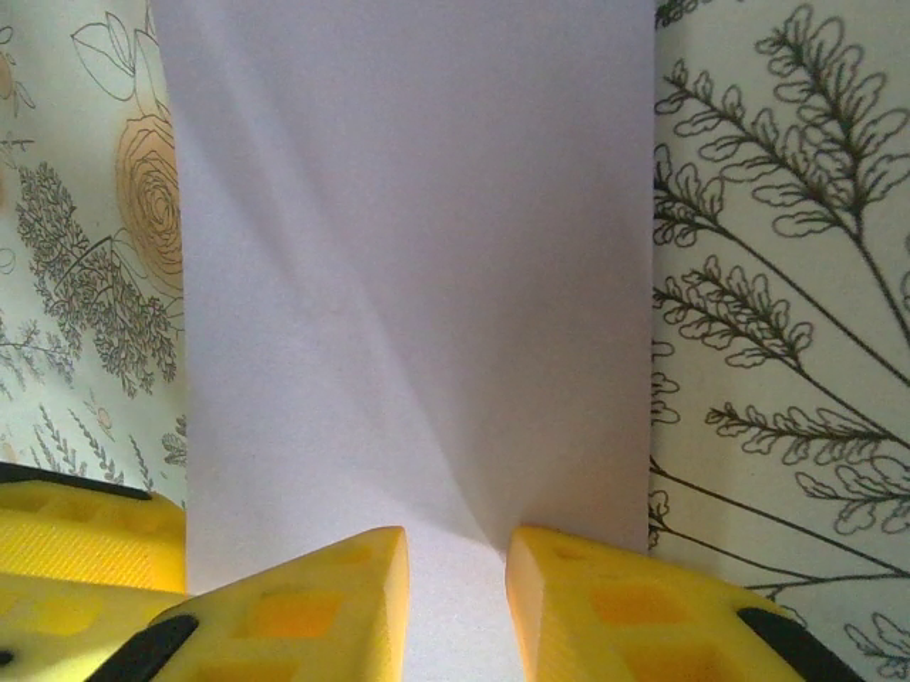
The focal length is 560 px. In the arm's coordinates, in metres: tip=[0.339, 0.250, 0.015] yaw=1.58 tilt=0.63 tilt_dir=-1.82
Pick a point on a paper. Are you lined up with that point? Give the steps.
Paper: at (415, 178)
Where the gripper would land if lowered vertically: (475, 543)
Offset right in the image ≈ -0.009 m
Offset up in the image ≈ 0.060 m
Image right, in the arm's axes = (cos(yaw), sin(yaw)) = (cos(1.58), sin(1.58)) = (-0.009, 1.000)
Image up, in the arm's axes = (-sin(yaw), cos(yaw)) = (-1.000, -0.009)
Move = offset right * image right + offset up * image up = -0.009 * (-0.009, 1.000) + 0.060 * (-1.000, -0.009) = (-0.060, -0.010) m
Goal = tip + move = (0.339, 0.250) + (-0.060, -0.010) = (0.279, 0.240) m
Distance to move = sqrt((-0.060)^2 + (-0.010)^2) = 0.061 m
Lined up (within 0.02 m)? 0.061 >= 0.02, so no
